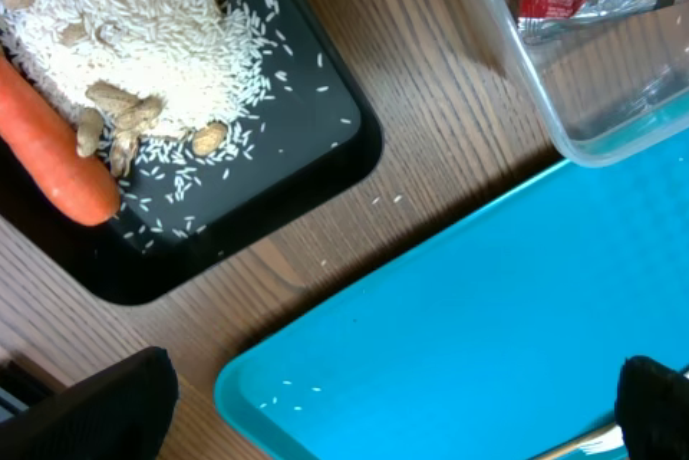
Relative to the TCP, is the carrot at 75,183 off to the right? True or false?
False

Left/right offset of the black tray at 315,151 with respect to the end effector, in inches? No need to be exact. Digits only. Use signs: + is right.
-2

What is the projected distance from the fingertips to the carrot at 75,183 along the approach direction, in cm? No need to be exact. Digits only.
15

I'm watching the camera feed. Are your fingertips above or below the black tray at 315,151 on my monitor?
Below

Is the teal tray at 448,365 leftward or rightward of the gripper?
right

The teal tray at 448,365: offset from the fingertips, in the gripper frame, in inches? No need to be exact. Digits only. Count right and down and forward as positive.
(2, 8, 8)

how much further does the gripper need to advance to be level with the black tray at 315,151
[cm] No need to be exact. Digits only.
19

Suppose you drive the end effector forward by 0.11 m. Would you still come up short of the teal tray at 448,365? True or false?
True

